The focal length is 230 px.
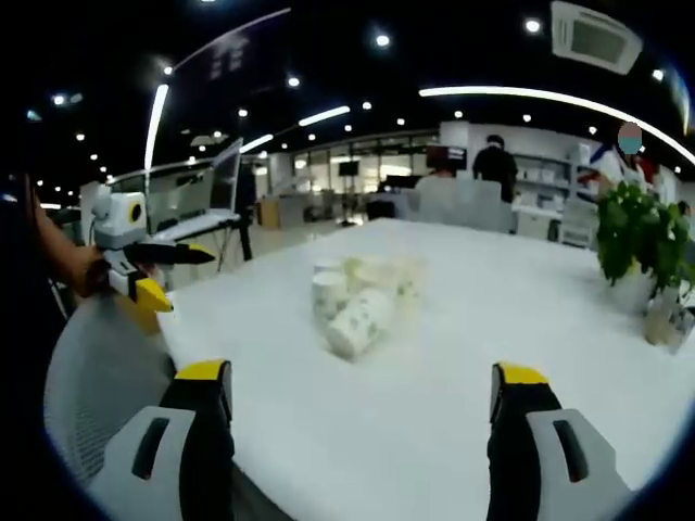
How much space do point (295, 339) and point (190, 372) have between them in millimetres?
263

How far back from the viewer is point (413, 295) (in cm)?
39.1

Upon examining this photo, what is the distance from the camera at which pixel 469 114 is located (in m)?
3.91

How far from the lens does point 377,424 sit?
0.613ft

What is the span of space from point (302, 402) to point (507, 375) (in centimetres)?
21.2

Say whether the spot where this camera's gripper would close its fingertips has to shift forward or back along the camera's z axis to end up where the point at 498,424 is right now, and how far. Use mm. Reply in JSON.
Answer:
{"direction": "back", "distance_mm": 68}

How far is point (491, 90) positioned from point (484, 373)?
3.85m

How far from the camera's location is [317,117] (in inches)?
159.73

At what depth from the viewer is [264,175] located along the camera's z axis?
16.317 ft

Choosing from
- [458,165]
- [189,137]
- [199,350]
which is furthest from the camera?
[189,137]

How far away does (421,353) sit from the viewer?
11.31 inches

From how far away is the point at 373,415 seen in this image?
0.20 meters

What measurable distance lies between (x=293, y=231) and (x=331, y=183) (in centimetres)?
162.8

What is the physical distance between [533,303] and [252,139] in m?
6.26

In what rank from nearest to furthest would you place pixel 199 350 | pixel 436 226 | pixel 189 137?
pixel 199 350 < pixel 436 226 < pixel 189 137

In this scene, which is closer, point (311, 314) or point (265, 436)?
point (265, 436)

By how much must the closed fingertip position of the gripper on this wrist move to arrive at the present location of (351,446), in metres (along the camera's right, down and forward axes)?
(-0.018, 0.115, 0.035)

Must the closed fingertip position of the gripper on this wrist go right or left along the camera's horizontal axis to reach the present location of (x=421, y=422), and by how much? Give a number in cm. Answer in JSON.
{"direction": "right", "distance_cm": 5.2}

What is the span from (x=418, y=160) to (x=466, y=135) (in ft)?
4.59

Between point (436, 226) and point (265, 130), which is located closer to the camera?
point (436, 226)

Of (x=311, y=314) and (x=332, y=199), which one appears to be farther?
(x=332, y=199)

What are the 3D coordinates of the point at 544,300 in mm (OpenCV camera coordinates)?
(404, 81, 375)

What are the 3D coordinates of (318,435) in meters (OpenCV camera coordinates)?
(-0.039, 0.167, 0.174)

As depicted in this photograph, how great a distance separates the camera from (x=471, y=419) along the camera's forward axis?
176 millimetres

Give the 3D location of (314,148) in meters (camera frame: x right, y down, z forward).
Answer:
(-1.120, -2.898, 5.189)

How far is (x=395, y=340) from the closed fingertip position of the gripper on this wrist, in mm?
205

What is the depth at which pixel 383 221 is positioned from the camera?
1226mm
